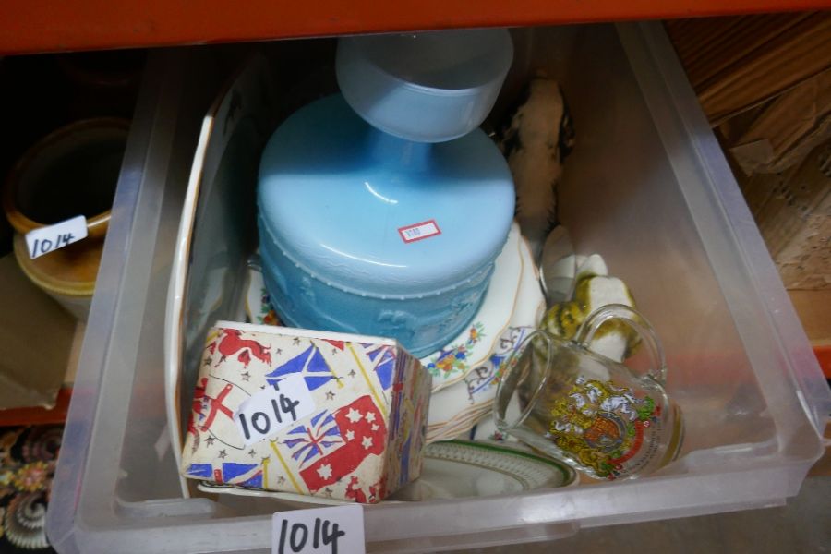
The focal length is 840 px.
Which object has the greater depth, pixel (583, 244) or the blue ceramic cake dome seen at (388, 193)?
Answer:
Pixel (583, 244).
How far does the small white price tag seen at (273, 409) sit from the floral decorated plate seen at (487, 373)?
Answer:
8.5 inches.
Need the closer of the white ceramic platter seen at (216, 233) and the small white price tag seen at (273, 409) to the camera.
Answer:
The small white price tag.
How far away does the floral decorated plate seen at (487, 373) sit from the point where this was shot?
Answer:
25.7 inches.
